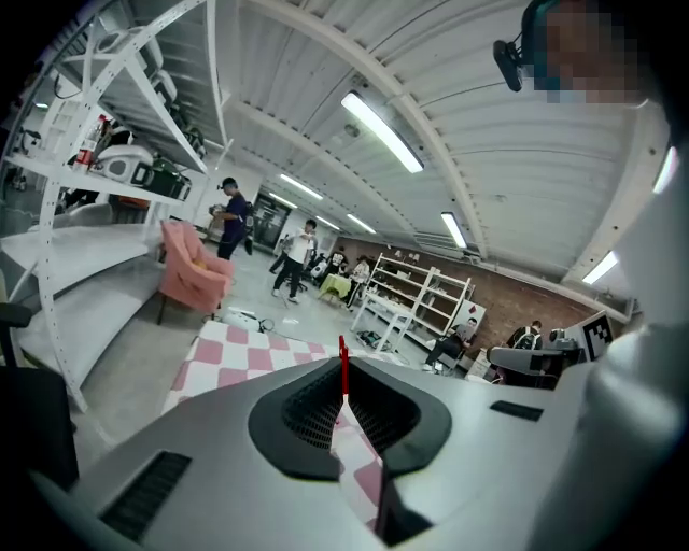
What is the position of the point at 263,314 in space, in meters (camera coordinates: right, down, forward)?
(-1.108, 0.531, 2.087)

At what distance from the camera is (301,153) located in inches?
116.37

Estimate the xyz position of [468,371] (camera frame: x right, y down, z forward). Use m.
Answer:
(2.601, 1.984, 2.594)

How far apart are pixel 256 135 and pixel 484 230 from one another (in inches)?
203.49

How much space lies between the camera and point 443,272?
395.5cm

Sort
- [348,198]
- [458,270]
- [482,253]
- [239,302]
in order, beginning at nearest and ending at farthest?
[239,302] → [482,253] → [458,270] → [348,198]

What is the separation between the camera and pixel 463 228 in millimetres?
2946

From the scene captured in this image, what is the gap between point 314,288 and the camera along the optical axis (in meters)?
4.790

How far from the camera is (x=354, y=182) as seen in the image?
3.144m

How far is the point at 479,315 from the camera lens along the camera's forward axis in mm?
2688

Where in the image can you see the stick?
[345, 365]

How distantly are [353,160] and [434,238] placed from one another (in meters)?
2.784

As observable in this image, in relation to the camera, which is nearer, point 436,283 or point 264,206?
point 436,283

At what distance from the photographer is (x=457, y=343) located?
2471 millimetres

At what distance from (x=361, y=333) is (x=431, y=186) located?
9.220 ft

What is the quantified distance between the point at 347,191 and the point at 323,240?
1.929 meters

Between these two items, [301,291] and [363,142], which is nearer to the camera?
[363,142]

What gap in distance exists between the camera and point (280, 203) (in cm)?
473.9
